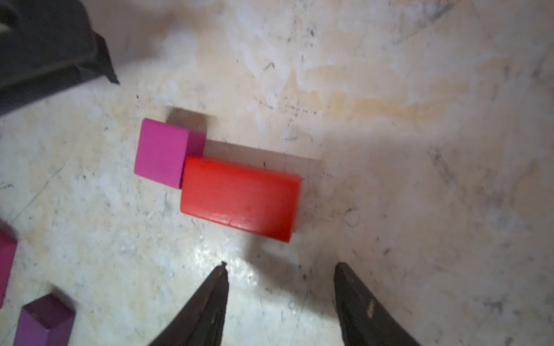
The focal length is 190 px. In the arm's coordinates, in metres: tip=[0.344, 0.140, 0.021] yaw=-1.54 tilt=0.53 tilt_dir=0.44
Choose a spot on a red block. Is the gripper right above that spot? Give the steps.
Red block: at (239, 196)
Spot straight below the gripper: (283, 270)
Error right in the image ≈ -0.019 m
Error up in the image ≈ 0.039 m
Image right, in the arm's axes = (cos(yaw), sin(yaw)) = (cos(-1.54), sin(-1.54)) = (0.031, -1.000)
Image up, in the arm's axes = (-sin(yaw), cos(yaw)) = (1.000, 0.031)
Move = error right × image right + error up × image up = -0.019 × (0.031, -1.000) + 0.039 × (1.000, 0.031) = (0.038, 0.020) m
Target = tip + move = (0.344, 0.140) + (0.038, 0.020) = (0.382, 0.160) m
Length of the move = √(0.038² + 0.020²) = 0.043 m
Lined up (within 0.02 m)? 0.043 ≥ 0.02, so no
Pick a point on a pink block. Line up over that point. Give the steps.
Pink block: at (168, 143)
Spot straight below the gripper: (283, 270)
Error right in the image ≈ -0.060 m
Error up in the image ≈ 0.064 m
Image right, in the arm's axes = (cos(yaw), sin(yaw)) = (cos(-1.54), sin(-1.54)) = (0.031, -1.000)
Image up, in the arm's axes = (-sin(yaw), cos(yaw)) = (1.000, 0.031)
Move = error right × image right + error up × image up = -0.060 × (0.031, -1.000) + 0.064 × (1.000, 0.031) = (0.062, 0.062) m
Target = tip + move = (0.344, 0.140) + (0.062, 0.062) = (0.406, 0.202) m
Length of the move = √(0.062² + 0.062²) = 0.088 m
Already lined up (within 0.02 m)? 0.088 ≥ 0.02, so no
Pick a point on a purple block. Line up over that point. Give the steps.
Purple block: at (52, 330)
Spot straight below the gripper: (283, 270)
Error right in the image ≈ -0.157 m
Error up in the image ≈ -0.051 m
Image right, in the arm's axes = (cos(yaw), sin(yaw)) = (cos(-1.54), sin(-1.54)) = (0.031, -1.000)
Image up, in the arm's axes = (-sin(yaw), cos(yaw)) = (1.000, 0.031)
Move = error right × image right + error up × image up = -0.157 × (0.031, -1.000) + (-0.051) × (1.000, 0.031) = (-0.056, 0.155) m
Target = tip + move = (0.344, 0.140) + (-0.056, 0.155) = (0.288, 0.295) m
Length of the move = √((-0.056)² + 0.155²) = 0.165 m
Already lined up (within 0.02 m)? 0.165 ≥ 0.02, so no
